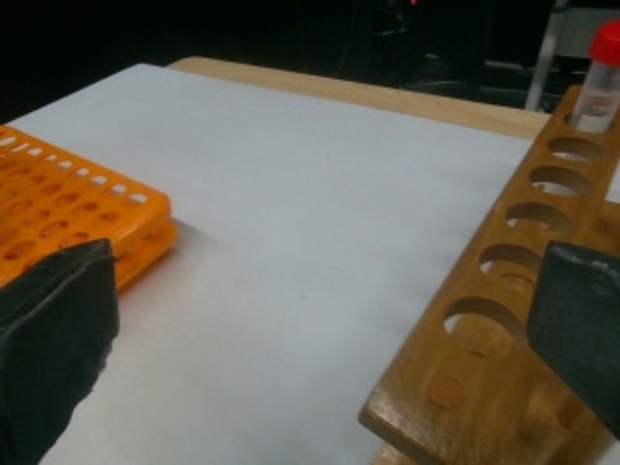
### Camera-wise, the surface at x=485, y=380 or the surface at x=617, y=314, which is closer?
surface at x=617, y=314

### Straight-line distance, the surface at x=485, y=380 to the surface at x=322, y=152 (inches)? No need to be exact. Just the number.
11

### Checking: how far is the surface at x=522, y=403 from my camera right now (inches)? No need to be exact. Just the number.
4

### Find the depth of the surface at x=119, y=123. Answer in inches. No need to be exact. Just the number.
18

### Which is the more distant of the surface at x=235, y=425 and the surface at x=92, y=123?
surface at x=92, y=123

